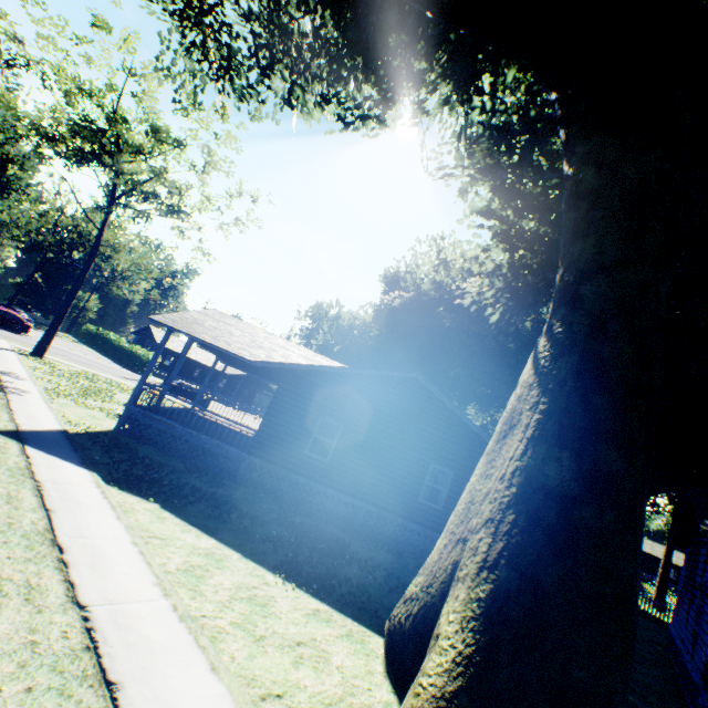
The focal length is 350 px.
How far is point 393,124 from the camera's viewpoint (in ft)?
63.3

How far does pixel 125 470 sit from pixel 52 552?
16.9 feet

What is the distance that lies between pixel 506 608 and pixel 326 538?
26.1ft

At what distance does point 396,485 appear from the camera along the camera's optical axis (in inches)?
567

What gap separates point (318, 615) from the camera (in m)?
6.77

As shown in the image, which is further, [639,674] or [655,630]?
[655,630]

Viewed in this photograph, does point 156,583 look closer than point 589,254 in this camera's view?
Yes

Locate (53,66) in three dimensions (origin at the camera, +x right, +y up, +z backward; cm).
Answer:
(-1656, 1583, -1952)

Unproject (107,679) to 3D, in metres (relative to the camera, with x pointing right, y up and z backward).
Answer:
(-2.57, -3.40, -3.69)

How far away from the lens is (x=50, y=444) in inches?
367

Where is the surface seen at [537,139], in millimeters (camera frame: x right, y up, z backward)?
(7734, 9042, -14953)

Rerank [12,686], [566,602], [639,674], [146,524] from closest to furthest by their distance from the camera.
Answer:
[12,686] < [566,602] < [146,524] < [639,674]

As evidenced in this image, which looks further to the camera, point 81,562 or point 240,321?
point 240,321

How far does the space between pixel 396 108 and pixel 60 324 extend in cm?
2506

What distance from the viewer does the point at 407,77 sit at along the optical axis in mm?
16000

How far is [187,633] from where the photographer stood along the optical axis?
189 inches

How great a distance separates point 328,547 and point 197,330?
385 inches

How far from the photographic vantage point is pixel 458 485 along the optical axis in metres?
14.7

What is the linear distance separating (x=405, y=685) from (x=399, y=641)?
1.85 feet

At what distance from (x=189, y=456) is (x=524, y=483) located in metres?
12.4

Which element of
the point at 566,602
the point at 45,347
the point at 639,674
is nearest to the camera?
the point at 566,602

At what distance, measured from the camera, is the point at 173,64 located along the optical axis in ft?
60.1

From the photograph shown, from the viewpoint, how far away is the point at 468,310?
65.9 feet
